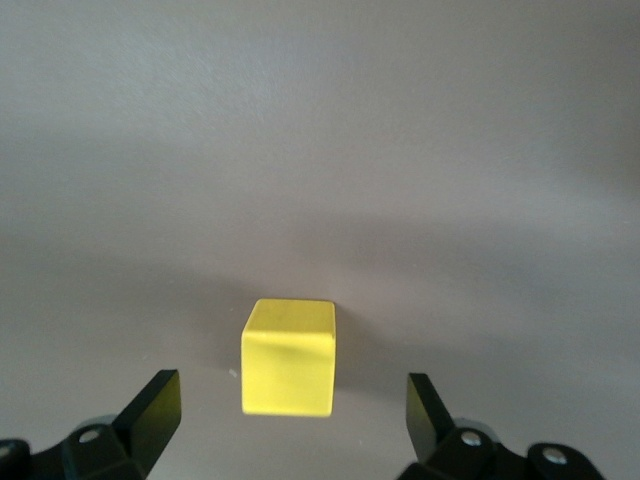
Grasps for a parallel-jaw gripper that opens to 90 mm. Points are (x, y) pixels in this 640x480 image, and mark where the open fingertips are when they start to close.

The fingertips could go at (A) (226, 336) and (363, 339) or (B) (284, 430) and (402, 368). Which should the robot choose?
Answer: A

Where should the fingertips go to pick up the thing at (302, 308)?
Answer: [[236, 347], [352, 350]]

